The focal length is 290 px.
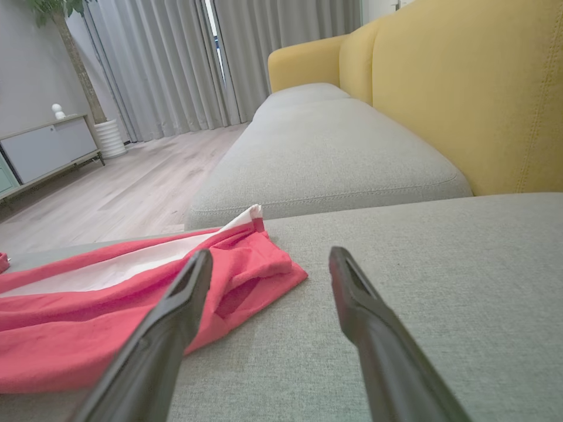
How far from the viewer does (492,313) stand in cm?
20.0

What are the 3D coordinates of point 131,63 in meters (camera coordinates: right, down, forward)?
(-1.743, -1.722, 3.381)

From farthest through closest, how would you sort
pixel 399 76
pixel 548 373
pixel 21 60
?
pixel 21 60 → pixel 399 76 → pixel 548 373

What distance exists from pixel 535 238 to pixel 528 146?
0.854 feet

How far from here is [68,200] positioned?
1.974 meters

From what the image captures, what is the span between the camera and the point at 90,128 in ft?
8.721

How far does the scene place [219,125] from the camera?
3637 mm

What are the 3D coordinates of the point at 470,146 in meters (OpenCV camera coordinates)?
(0.358, -0.121, 0.573)

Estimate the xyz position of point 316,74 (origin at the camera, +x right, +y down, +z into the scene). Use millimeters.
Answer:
(289, -1145, 2534)

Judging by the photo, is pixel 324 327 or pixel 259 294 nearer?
pixel 324 327

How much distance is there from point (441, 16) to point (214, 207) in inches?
26.20

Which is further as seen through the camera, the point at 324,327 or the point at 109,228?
the point at 109,228

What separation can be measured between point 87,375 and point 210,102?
369.9 cm

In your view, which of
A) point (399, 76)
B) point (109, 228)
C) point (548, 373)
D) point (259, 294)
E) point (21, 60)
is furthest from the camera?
point (21, 60)

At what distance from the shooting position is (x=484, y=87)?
1.714ft

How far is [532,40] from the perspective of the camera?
41.8 centimetres

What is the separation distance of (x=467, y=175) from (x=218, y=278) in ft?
1.813

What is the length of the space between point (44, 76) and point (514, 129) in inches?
139.07

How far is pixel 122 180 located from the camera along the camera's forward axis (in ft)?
7.181

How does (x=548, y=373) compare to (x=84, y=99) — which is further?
(x=84, y=99)

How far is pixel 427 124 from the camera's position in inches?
30.42

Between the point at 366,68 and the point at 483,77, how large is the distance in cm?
105.4

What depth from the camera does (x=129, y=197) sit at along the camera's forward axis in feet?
5.887
